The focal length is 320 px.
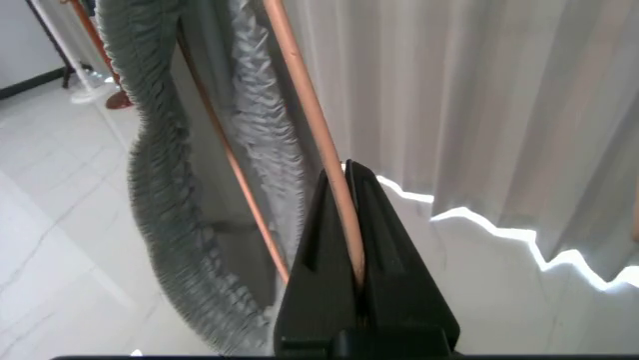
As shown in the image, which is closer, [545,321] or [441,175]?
[545,321]

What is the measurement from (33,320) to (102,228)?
48.6 centimetres

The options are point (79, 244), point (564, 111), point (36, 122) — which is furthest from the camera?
point (36, 122)

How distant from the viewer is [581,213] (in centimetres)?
98.8

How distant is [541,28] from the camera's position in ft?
2.702

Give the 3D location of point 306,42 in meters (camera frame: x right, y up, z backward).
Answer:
(-0.044, 0.569, -1.320)

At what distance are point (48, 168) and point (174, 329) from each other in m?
1.813

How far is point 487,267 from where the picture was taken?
46.32 inches

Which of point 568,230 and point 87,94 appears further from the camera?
point 87,94

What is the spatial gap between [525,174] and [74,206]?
2.261m

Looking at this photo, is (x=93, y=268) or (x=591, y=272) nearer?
(x=591, y=272)

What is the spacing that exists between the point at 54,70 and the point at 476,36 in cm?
419.4

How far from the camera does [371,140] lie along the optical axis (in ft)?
4.788

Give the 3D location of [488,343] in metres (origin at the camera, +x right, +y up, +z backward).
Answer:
(0.536, -0.506, -0.988)

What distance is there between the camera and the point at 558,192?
1025 millimetres

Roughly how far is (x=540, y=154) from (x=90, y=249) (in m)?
1.961

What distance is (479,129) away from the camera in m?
1.108

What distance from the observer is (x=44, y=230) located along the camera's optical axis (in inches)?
68.05

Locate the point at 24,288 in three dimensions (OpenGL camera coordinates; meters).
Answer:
(-1.335, -0.491, -1.447)

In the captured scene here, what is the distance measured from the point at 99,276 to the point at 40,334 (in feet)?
0.905

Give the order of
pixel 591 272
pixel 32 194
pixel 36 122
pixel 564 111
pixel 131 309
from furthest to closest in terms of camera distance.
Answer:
pixel 36 122, pixel 32 194, pixel 131 309, pixel 591 272, pixel 564 111

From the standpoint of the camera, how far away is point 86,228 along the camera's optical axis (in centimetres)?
168.8

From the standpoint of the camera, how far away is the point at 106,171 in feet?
6.804
